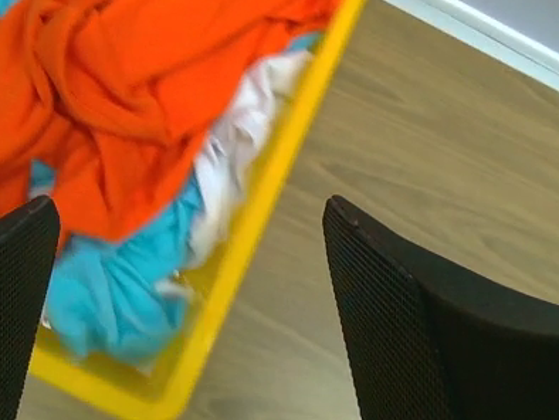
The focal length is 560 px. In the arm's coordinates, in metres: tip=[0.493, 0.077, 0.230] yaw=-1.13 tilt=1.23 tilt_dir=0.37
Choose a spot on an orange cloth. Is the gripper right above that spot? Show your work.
Orange cloth: at (104, 75)
Spot straight below the gripper: (140, 280)
Gap right in the image ≈ -0.027 m
Gap up in the image ≈ 0.093 m
Image right, in the arm's axes = (cos(yaw), sin(yaw)) = (cos(-1.13), sin(-1.13)) = (0.427, -0.904)
Image up, in the arm's axes = (-sin(yaw), cos(yaw)) = (0.904, 0.427)
Move = gap right × image right + gap up × image up = -0.027 × (0.427, -0.904) + 0.093 × (0.904, 0.427) = (0.073, 0.064) m
New position = tip + move = (0.493, 0.077) + (0.073, 0.064) = (0.566, 0.141) m
Length of the move = √(0.073² + 0.064²) = 0.097 m
Lined up (within 0.02 m)? 0.097 ≥ 0.02, so no
